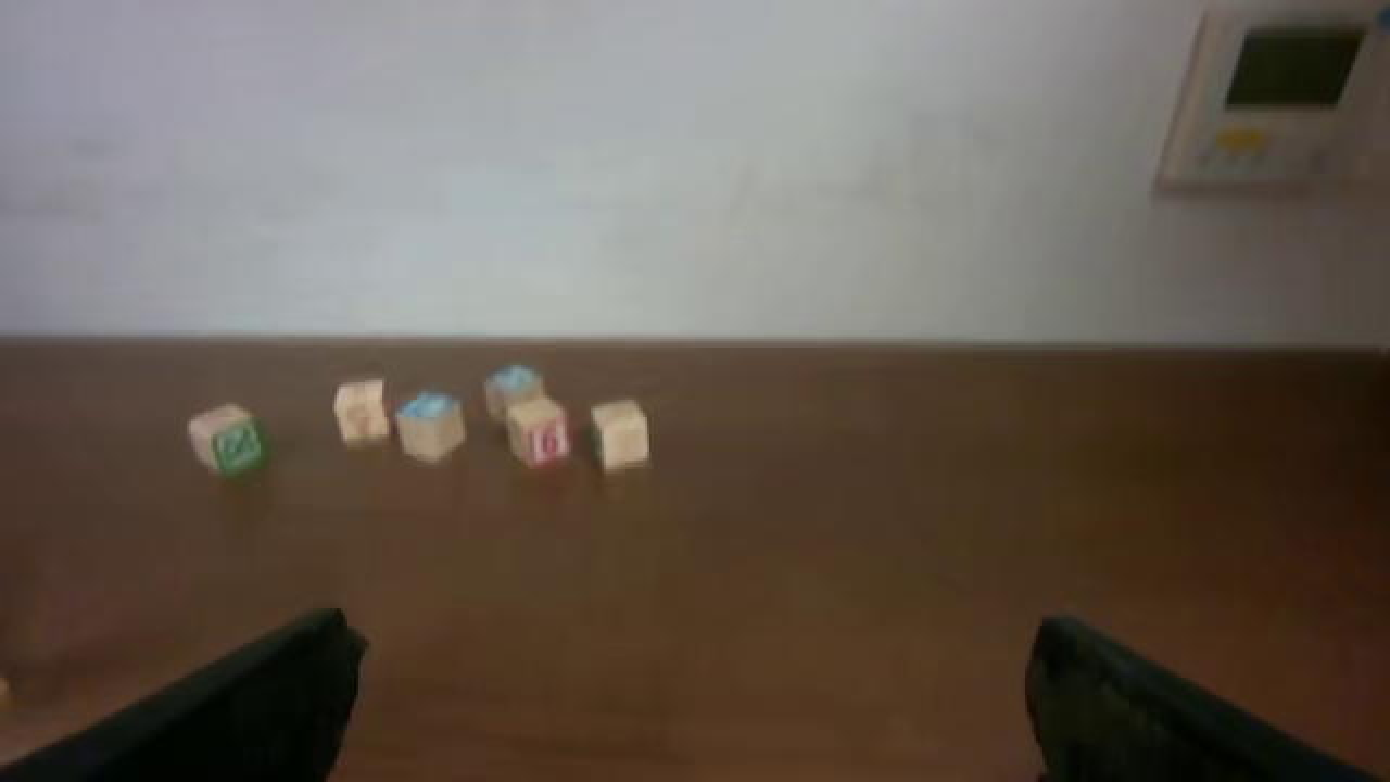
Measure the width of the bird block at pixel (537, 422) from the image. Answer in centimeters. approximately 3.8 centimeters
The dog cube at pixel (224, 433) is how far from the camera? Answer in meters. approximately 0.445 meters
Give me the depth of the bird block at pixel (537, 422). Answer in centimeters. approximately 44.9 centimeters
